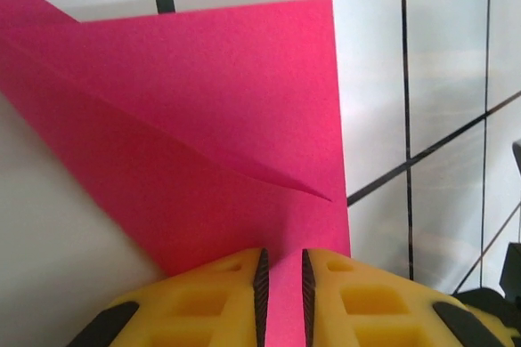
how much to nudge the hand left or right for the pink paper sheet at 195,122 In the left-right direction, the pink paper sheet at 195,122 is displaced from the claw by 1.9 cm left.
